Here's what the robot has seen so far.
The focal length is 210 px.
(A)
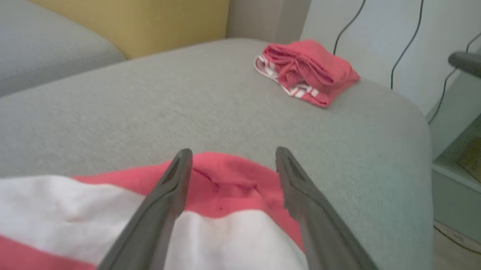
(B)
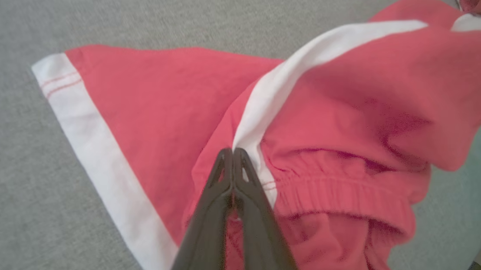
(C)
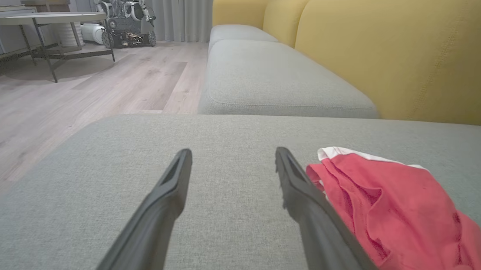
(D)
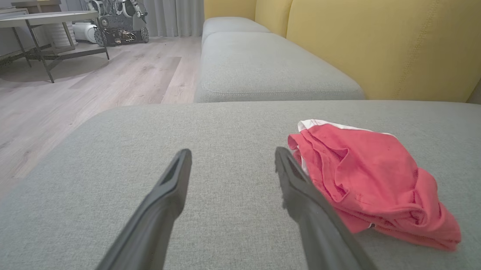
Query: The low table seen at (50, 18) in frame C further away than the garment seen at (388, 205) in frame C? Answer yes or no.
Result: Yes.
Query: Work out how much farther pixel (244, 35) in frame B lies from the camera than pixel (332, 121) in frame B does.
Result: Roughly 40 mm.
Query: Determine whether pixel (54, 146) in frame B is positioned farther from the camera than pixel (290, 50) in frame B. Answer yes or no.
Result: No.
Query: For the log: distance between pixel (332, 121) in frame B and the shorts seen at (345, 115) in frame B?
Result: They're about 7 mm apart.
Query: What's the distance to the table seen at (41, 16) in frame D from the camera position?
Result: The table seen at (41, 16) in frame D sits about 1433 mm away.
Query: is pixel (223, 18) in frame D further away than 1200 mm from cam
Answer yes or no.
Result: Yes.
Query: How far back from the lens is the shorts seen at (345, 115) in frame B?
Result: Roughly 107 mm.
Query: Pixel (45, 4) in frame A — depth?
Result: It's about 691 mm away.
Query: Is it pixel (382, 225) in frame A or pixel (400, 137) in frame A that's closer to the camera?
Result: Going with pixel (382, 225) in frame A.
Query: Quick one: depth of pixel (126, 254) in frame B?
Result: Approximately 99 mm.
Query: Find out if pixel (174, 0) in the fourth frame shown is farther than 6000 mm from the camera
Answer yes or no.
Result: No.
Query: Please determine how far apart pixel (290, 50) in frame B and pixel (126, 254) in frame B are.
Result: It comes to 161 mm.
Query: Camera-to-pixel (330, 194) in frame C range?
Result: I'd say 186 mm.
